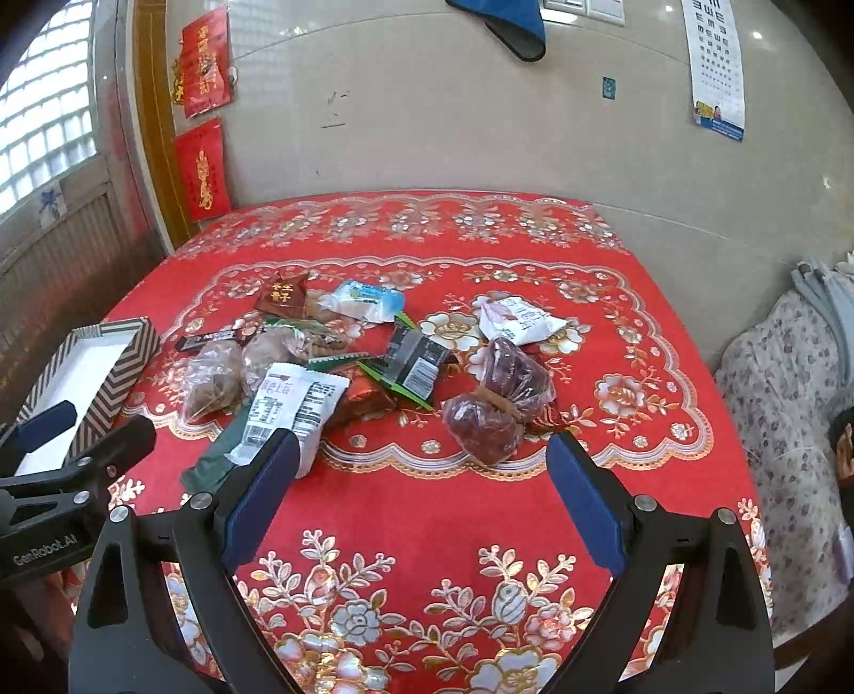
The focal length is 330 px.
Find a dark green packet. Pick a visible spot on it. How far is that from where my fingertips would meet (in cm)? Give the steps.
Where the fingertips would meet: pixel (425, 439), depth ~ 12.9 cm
Dark green packet: pixel (407, 369), depth ~ 22.6 cm
Ahead = object depth - fingertip depth = 22.6 - 12.9 = 9.7 cm
Right of the fingertips ~ -1.2 cm
Down from the fingertips ~ -2.2 cm
Straight-line distance = sqrt(ahead**2 + right**2 + down**2) = sqrt(9.7**2 + (-1.2)**2 + (-2.2)**2) = 10.0 cm
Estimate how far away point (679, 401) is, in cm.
21.4
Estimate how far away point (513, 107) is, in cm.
48.9
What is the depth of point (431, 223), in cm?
47.6
